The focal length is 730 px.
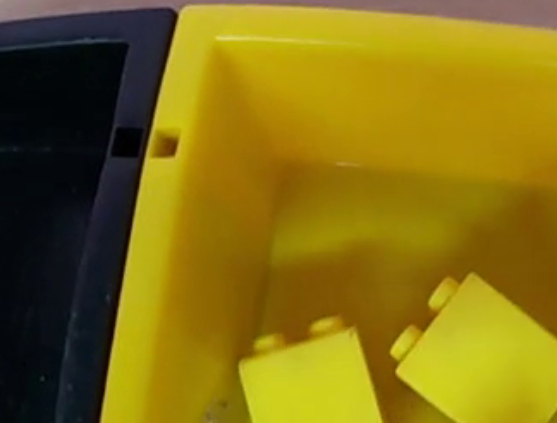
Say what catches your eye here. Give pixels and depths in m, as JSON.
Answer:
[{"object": "yellow bin", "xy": [410, 95], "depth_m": 0.167}]

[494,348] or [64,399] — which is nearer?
[64,399]

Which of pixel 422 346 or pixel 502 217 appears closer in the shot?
pixel 422 346

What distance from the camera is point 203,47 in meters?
0.158

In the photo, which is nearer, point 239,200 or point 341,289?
point 239,200

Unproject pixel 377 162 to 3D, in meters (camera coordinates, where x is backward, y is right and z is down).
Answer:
(-0.211, 0.029, -0.014)

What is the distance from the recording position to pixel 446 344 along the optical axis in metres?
0.171

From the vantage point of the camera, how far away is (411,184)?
21.5cm

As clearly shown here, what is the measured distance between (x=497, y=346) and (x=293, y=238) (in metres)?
0.074

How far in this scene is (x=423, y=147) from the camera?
0.193m

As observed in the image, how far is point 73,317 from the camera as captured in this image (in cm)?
14.8

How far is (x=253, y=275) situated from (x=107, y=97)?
65 mm

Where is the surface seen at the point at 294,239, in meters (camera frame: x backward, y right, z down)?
(-0.219, 0.005, 0.008)

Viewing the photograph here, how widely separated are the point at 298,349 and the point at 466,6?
0.138 meters

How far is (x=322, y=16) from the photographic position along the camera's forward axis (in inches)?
6.08

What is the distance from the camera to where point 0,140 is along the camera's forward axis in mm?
246

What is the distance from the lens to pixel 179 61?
15.8 centimetres
